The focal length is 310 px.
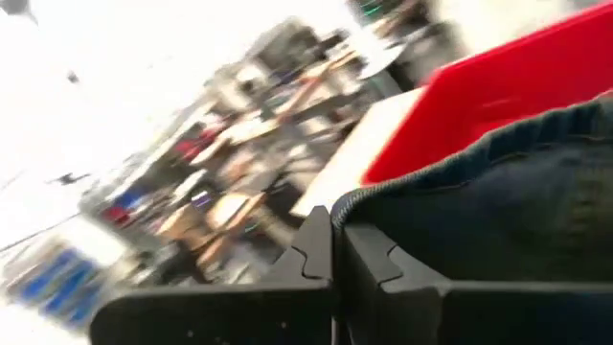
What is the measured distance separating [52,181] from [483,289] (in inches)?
163.89

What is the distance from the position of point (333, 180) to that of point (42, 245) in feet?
11.50

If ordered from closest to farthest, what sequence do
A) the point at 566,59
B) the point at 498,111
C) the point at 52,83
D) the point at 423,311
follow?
the point at 423,311 → the point at 566,59 → the point at 498,111 → the point at 52,83

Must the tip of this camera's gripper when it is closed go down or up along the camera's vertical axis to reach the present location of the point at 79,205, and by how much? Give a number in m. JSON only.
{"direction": "down", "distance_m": 0.334}

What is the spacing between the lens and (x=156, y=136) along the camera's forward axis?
11.501 ft

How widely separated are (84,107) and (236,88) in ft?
5.28

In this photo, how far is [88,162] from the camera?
3.32 m

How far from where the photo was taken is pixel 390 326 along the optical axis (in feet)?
0.19

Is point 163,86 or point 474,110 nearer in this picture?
point 474,110

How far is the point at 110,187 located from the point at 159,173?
0.52 m

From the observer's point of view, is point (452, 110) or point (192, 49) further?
point (192, 49)

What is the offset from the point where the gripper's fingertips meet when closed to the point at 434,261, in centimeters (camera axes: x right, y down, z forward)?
(4.5, 1.9, 2.3)

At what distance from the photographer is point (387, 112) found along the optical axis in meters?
1.42

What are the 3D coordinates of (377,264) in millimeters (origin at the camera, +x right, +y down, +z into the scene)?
(16, 20, 67)

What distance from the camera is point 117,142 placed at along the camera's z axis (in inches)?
133.73

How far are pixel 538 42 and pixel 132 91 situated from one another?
371.9cm

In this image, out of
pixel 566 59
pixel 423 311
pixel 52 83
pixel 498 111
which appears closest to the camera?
pixel 423 311

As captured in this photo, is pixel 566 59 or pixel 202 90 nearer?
pixel 566 59

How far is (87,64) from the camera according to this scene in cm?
325.3

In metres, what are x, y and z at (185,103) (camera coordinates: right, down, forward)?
(-1.387, -0.807, 3.568)

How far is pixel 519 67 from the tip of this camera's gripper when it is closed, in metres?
0.80

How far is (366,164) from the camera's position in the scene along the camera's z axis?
1.20 meters

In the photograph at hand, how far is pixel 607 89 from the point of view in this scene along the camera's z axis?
2.040ft

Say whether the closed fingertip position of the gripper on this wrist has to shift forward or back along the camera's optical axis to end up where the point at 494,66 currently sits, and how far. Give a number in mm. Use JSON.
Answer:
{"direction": "forward", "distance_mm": 624}

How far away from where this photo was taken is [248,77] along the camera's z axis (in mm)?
3650

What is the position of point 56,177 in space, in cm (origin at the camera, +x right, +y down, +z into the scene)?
(-261.9, 5.2, 323.2)

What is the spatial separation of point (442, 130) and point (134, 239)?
3.47 m
